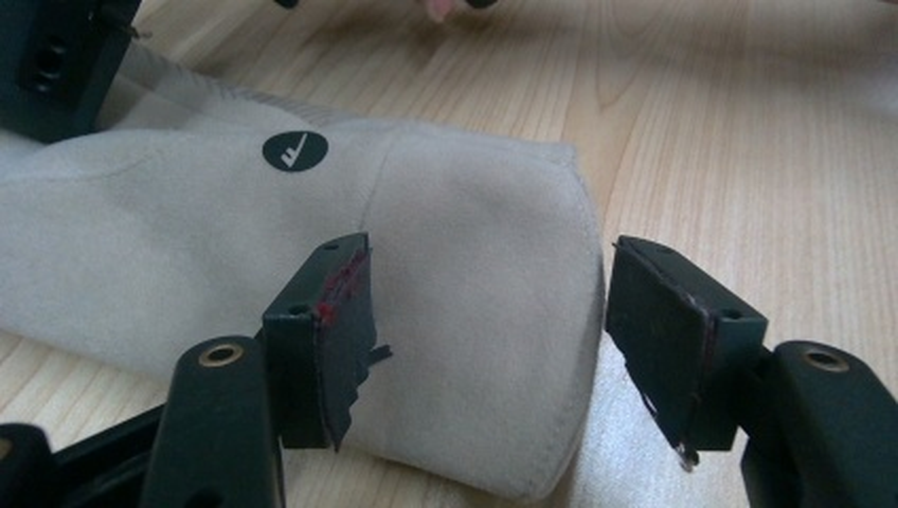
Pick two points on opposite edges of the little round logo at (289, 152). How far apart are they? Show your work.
Real size ≈ 1.6 cm
Endpoints: (263, 152), (325, 152)
Size in the image = 325 − 263 = 62 px
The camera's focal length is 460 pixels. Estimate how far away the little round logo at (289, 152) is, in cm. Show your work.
Distance = focal length × real size ÷ size in the image = 460 × 1.6 ÷ 62 = 11.9 cm
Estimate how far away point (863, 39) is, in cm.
19.4
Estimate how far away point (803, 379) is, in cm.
5.5
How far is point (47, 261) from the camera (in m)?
0.101
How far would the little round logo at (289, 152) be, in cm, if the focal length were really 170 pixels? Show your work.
Distance = focal length × real size ÷ size in the image = 170 × 1.6 ÷ 62 = 4.4 cm
